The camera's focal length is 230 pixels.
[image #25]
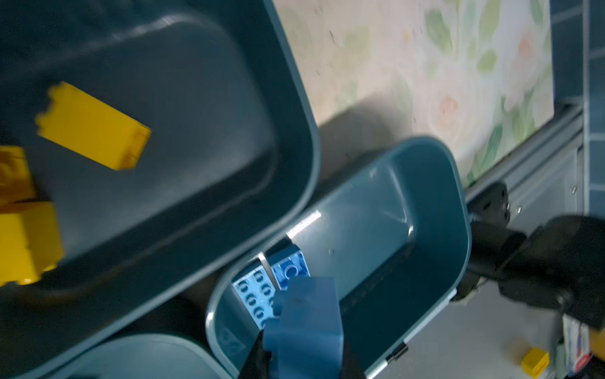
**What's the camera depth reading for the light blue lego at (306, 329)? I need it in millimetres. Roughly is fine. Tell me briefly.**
I'd say 63 mm.

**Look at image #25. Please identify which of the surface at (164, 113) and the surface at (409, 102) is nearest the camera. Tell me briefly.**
The nearer one is the surface at (164, 113).

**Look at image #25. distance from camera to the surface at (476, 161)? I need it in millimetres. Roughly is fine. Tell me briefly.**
The camera is 328 mm from the surface at (476, 161).

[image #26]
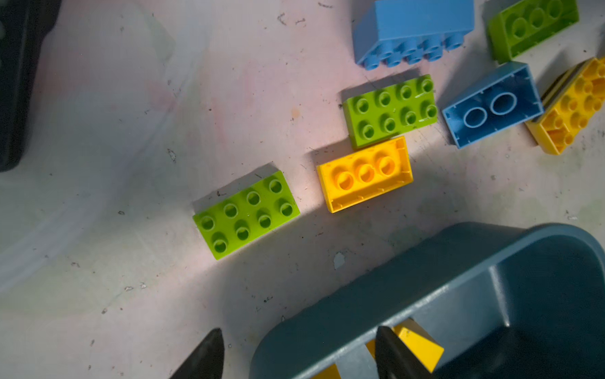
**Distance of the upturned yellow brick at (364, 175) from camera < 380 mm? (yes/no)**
Yes

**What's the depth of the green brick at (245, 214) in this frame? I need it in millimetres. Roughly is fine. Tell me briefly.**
Approximately 152 mm.

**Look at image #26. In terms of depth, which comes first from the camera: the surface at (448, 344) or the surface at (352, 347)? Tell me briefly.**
I'd say the surface at (352, 347).

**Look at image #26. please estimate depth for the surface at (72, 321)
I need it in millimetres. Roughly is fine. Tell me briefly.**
Somewhere near 144 mm.

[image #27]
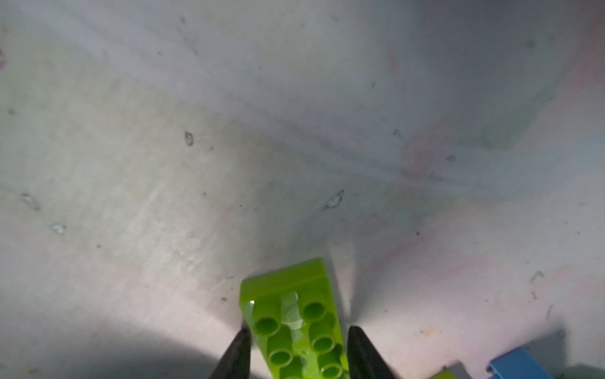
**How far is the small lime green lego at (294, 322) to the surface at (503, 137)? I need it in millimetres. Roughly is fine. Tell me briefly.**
Looks like 92 mm.

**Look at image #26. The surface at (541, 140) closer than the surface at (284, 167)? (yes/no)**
No

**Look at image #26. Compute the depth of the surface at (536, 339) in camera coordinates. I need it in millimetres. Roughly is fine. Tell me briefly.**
I'd estimate 186 mm.

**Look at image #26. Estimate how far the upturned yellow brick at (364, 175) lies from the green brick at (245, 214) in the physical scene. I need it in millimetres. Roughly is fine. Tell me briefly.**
That's roughly 88 mm.

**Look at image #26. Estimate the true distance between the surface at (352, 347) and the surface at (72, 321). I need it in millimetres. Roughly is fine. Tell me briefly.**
roughly 181 mm

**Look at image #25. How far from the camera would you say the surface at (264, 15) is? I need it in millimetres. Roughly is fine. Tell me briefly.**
Its depth is about 134 mm.

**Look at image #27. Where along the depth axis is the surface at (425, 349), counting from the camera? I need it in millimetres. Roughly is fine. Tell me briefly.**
The camera is 111 mm from the surface at (425, 349).

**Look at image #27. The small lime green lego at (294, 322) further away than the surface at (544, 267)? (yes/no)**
No

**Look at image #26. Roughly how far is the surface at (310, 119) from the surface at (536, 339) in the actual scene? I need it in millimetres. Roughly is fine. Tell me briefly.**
249 mm

